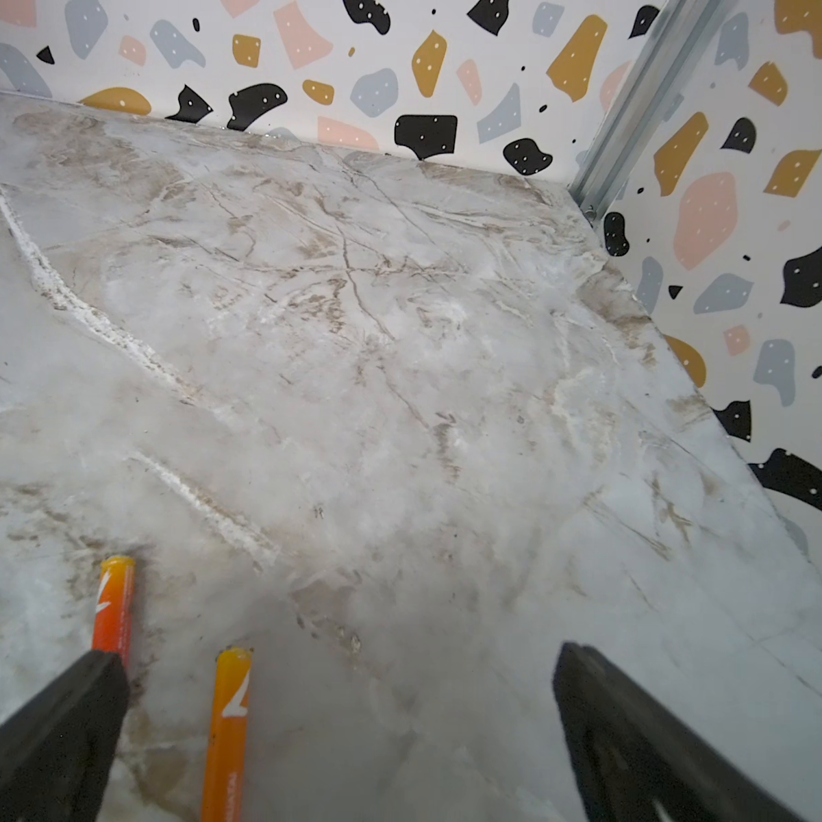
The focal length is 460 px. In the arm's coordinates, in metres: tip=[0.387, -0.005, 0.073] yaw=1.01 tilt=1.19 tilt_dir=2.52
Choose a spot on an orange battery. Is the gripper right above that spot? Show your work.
Orange battery: pixel (229, 727)
Spot straight below the gripper: (314, 727)
Error right in the image: about -0.025 m
Error up in the image: about -0.002 m
Image right, in the arm's axes = (cos(yaw), sin(yaw)) = (cos(1.01), sin(1.01)) = (0.532, 0.847)
Image up, in the arm's axes = (-sin(yaw), cos(yaw)) = (-0.847, 0.532)
Move = error right * image right + error up * image up = -0.025 * (0.532, 0.847) + (-0.002) * (-0.847, 0.532) = (-0.012, -0.022) m
New position = tip + move = (0.387, -0.005) + (-0.012, -0.022) = (0.375, -0.027) m
Distance to move = sqrt((-0.012)^2 + (-0.022)^2) = 0.025 m
Lined up (within 0.02 m)? 0.025 >= 0.02, so no
